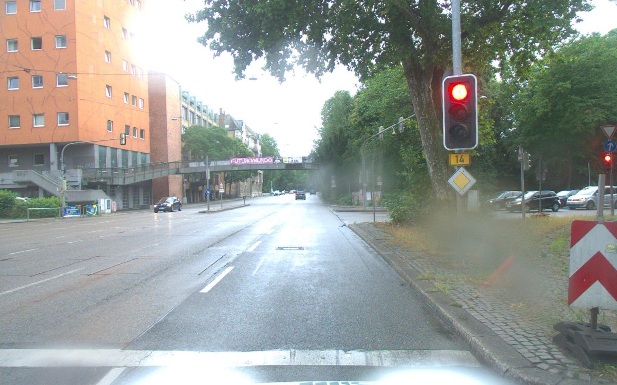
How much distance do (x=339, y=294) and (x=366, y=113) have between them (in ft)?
169

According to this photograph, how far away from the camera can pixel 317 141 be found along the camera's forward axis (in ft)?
233

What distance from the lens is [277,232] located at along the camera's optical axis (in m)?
20.6

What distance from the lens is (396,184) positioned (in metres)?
58.2

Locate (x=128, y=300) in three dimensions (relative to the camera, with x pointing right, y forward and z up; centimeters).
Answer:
(-271, 757, -155)

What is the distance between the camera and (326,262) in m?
11.5

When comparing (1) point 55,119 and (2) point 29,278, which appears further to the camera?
(1) point 55,119

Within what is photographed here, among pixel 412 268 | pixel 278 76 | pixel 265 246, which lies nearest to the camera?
pixel 412 268

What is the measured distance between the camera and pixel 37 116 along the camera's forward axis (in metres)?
56.1

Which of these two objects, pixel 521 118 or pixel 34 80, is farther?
pixel 521 118

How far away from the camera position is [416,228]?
59.8 ft

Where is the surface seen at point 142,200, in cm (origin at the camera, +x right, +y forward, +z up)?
(-2288, 6953, -144)

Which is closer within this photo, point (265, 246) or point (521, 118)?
point (265, 246)

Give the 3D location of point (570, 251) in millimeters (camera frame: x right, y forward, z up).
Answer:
(6247, 12592, -1435)

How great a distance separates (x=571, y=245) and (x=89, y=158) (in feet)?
181

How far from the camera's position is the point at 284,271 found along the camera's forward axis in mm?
10178

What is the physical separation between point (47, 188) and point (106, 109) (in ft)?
40.5

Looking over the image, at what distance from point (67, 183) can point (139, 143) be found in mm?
25209

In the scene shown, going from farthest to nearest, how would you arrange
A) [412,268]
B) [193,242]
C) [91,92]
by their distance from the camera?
[91,92], [193,242], [412,268]

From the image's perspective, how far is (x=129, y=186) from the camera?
6610 cm

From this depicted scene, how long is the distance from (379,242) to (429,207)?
6.76 meters

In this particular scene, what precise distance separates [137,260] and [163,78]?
70.3 meters

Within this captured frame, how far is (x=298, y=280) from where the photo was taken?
914cm
